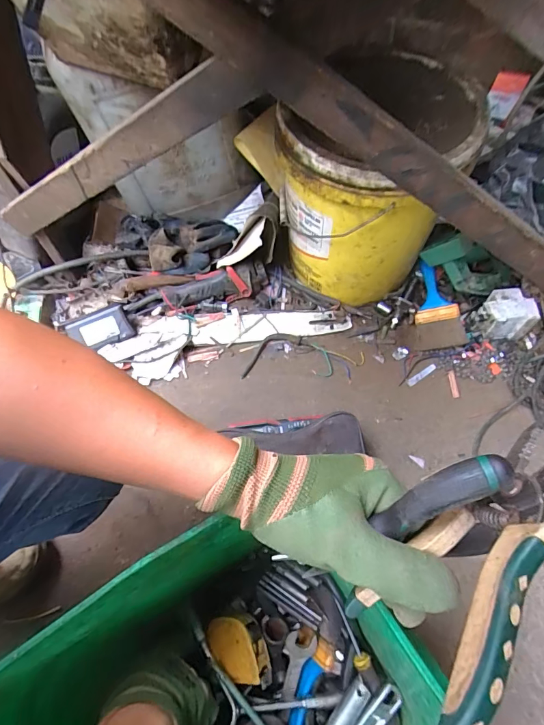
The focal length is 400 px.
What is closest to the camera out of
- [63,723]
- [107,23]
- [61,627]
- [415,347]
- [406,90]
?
[61,627]

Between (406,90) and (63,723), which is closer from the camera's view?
(63,723)

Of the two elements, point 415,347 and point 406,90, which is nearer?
point 406,90

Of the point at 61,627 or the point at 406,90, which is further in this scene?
the point at 406,90

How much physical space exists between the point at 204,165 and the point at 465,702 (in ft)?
2.46

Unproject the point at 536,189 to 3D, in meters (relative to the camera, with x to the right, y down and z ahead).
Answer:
(0.370, -0.242, 0.551)

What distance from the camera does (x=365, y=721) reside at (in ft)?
1.43

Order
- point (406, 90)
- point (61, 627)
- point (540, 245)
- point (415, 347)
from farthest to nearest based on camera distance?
point (415, 347), point (406, 90), point (540, 245), point (61, 627)

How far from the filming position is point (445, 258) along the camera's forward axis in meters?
0.65

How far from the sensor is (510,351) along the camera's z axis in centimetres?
71.9

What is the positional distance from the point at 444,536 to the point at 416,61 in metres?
0.65

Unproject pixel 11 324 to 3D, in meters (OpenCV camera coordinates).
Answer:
(-0.149, -0.022, 0.225)

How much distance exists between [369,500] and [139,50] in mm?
547

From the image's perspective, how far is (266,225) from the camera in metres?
0.67

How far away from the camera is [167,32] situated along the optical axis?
0.43 m

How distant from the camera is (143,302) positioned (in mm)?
761

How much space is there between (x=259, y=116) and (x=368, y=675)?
2.757ft

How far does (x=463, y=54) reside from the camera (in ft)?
2.83

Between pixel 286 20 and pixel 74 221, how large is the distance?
0.58m

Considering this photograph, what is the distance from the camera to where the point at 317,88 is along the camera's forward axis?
37.8 centimetres

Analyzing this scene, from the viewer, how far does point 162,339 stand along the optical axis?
2.428 feet

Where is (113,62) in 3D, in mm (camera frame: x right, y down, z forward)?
(-201, -381, 501)

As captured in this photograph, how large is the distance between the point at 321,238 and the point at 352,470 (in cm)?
46.6
